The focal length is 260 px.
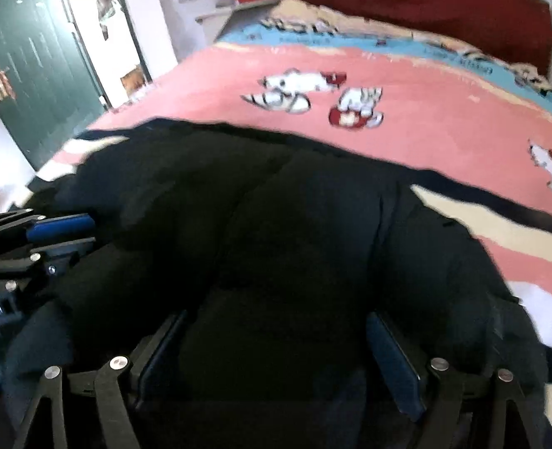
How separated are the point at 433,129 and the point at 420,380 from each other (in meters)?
0.386

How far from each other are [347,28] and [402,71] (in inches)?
23.58

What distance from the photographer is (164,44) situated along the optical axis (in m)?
0.944

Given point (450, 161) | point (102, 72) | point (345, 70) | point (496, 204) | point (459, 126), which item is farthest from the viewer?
point (102, 72)

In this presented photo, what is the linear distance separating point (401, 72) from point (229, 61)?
45.8 centimetres

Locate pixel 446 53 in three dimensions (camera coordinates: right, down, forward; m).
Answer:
(0.623, -0.652, 0.633)

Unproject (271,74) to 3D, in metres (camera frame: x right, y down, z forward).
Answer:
(-0.010, -0.321, 0.483)

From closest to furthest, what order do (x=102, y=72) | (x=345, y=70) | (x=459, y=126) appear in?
(x=459, y=126), (x=345, y=70), (x=102, y=72)

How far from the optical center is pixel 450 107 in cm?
37.0

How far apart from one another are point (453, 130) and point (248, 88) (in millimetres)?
370

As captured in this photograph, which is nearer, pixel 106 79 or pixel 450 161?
pixel 450 161

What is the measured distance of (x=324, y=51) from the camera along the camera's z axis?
1.981ft

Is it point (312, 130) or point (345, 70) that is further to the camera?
point (345, 70)

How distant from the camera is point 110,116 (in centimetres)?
50.4

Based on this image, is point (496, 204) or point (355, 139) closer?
point (496, 204)

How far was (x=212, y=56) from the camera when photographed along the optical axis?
0.693 metres

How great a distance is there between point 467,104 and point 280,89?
394mm

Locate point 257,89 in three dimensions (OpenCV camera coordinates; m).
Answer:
(-0.035, -0.250, 0.426)

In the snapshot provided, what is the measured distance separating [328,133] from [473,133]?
10.07 inches

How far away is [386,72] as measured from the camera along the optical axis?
473 mm

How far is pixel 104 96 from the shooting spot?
1518 mm

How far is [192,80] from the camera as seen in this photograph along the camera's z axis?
0.535 metres

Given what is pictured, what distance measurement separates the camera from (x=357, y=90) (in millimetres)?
412
